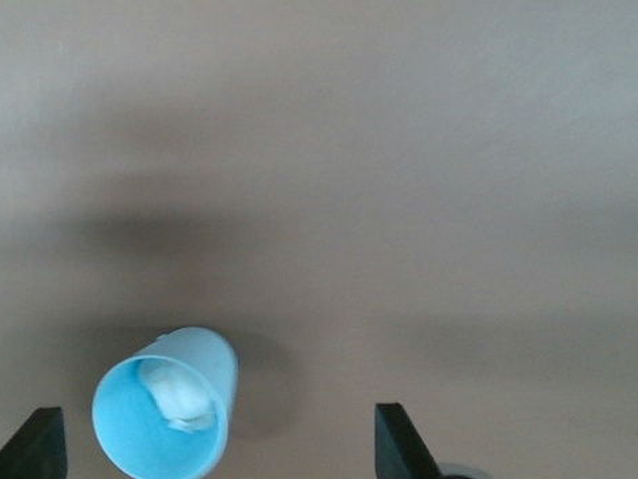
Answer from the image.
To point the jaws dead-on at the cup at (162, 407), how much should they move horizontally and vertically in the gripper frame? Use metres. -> 0.044 m to the left and 0.068 m down
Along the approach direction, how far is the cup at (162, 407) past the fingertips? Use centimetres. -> 14.1 cm
